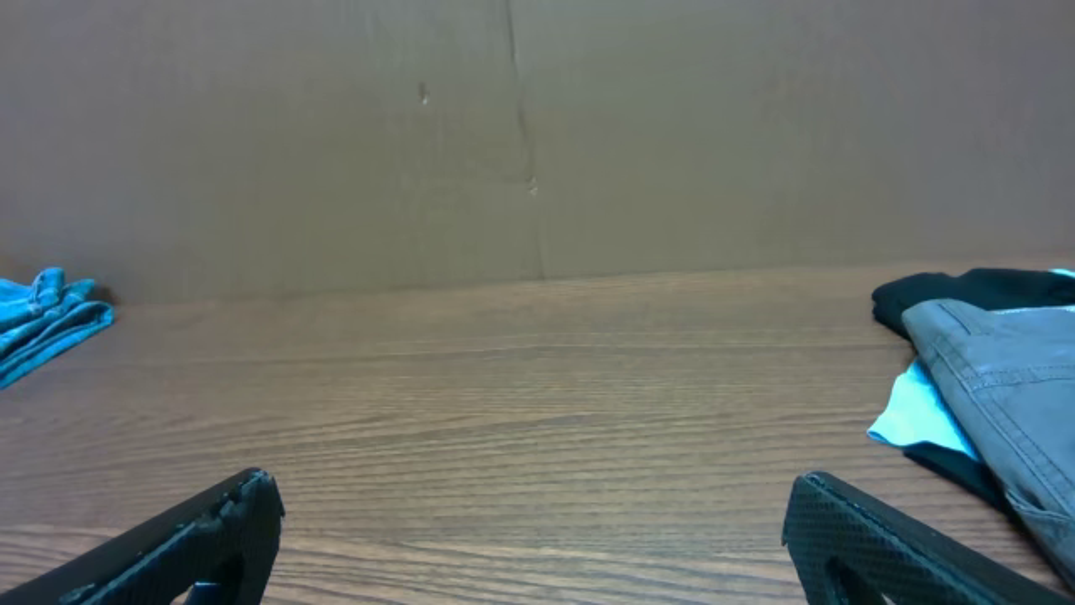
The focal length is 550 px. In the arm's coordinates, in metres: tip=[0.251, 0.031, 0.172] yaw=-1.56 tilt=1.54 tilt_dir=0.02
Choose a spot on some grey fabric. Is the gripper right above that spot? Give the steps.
Grey fabric: pixel (998, 355)
Where the gripper would land: below the image
Error right in the image ≈ 0.270 m
Error up in the image ≈ 0.216 m
Image right, in the arm's axes = (cos(yaw), sin(yaw)) = (cos(-1.56), sin(-1.56)) = (0.011, -1.000)
Image up, in the arm's axes = (-sin(yaw), cos(yaw)) = (1.000, 0.011)
Move = error right * image right + error up * image up = 0.270 * (0.011, -1.000) + 0.216 * (1.000, 0.011) = (0.219, -0.268) m
Goal = tip + move = (0.251, 0.031) + (0.219, -0.268) = (0.470, -0.237) m
Distance to move = sqrt(0.219^2 + (-0.268)^2) = 0.346 m
Lined up (within 0.02 m)? 0.346 >= 0.02, so no
